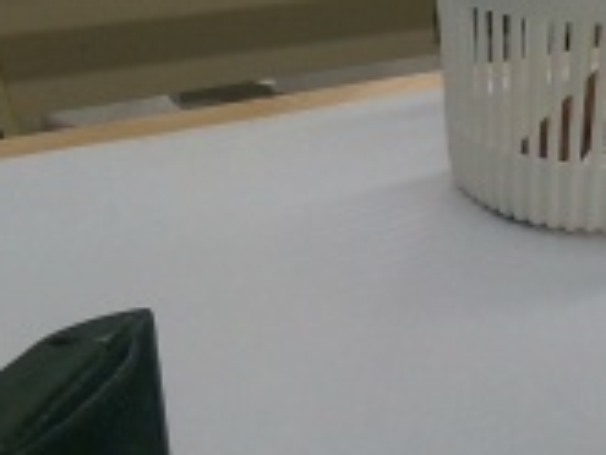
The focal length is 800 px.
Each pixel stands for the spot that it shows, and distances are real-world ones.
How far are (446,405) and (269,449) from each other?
0.051 meters

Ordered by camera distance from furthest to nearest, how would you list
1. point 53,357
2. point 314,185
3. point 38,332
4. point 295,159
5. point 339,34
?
point 339,34 > point 295,159 > point 314,185 > point 38,332 > point 53,357

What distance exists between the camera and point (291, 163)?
15.50 inches

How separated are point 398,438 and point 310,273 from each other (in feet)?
0.319

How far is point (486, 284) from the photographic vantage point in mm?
277

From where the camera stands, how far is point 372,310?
27.1 centimetres

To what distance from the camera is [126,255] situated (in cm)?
32.5

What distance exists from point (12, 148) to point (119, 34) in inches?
38.82

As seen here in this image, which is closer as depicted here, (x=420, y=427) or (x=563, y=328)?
(x=420, y=427)

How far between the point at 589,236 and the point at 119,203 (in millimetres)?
203

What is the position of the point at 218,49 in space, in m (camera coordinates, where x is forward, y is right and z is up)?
(1.501, -0.142, 0.315)

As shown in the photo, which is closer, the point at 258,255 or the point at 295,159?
the point at 258,255

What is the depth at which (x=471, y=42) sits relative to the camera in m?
0.297

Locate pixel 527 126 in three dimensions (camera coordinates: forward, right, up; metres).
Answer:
(0.291, 0.083, 0.038)

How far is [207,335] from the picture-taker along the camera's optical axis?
0.269 m

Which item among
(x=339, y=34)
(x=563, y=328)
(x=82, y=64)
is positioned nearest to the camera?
(x=563, y=328)

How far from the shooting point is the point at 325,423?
0.728ft

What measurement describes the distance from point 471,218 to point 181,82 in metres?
1.245

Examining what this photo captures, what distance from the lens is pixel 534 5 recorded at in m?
0.267

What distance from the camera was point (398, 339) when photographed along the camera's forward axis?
0.253 meters

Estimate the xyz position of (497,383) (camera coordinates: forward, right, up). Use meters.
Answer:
(0.228, 0.057, -0.046)

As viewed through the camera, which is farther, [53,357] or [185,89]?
[185,89]

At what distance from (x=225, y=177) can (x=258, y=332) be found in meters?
0.133
